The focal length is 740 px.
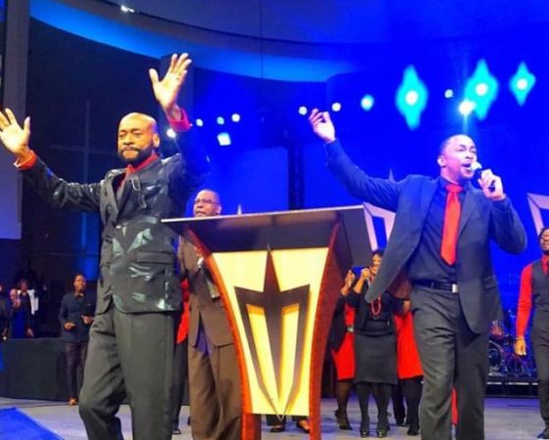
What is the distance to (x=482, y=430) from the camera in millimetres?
3760

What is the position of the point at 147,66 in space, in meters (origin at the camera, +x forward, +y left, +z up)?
(18.95, 3.25, 3.92)

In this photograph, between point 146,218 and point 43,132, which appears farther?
point 43,132

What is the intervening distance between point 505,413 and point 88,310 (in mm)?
5270

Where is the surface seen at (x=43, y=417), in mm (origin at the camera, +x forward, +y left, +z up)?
(8041, 2532, -2158)

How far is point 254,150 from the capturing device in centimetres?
1694

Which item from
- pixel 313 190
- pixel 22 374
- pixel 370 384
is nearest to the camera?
pixel 370 384

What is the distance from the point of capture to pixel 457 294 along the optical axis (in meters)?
3.67

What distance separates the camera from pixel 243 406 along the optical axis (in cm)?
292

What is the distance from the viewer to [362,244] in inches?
115

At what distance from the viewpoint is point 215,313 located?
504 cm

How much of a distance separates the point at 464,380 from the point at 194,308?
2.11 meters

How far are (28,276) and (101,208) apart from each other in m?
13.0

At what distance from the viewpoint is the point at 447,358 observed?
3620 millimetres

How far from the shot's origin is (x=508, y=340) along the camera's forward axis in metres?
11.4

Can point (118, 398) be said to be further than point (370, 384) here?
No

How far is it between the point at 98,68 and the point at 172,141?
15.9 metres

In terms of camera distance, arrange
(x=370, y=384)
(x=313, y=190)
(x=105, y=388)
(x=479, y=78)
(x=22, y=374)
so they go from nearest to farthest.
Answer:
(x=105, y=388) < (x=370, y=384) < (x=22, y=374) < (x=479, y=78) < (x=313, y=190)

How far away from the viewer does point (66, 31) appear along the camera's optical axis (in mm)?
18025

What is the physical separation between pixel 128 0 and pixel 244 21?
9.12 feet

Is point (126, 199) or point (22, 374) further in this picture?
point (22, 374)

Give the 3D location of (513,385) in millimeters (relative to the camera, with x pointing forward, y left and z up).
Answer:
(11522, -3667, -2545)

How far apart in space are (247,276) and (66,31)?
16611 millimetres
